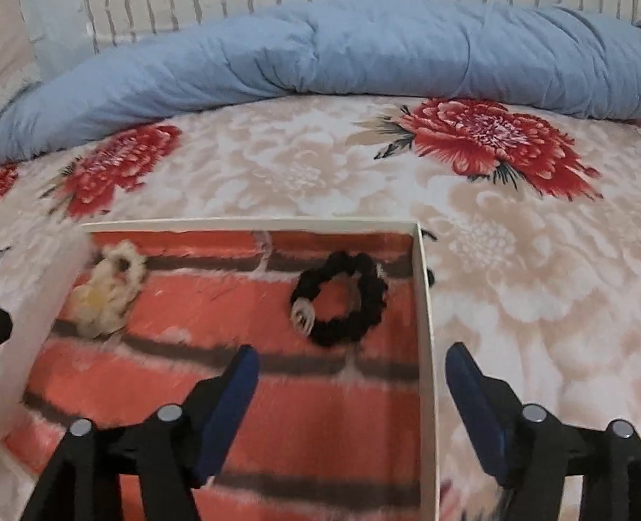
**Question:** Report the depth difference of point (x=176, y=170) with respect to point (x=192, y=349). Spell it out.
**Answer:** Seventeen centimetres

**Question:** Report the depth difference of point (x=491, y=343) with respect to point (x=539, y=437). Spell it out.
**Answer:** Thirteen centimetres

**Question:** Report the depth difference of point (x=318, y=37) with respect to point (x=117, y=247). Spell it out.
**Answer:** Nineteen centimetres

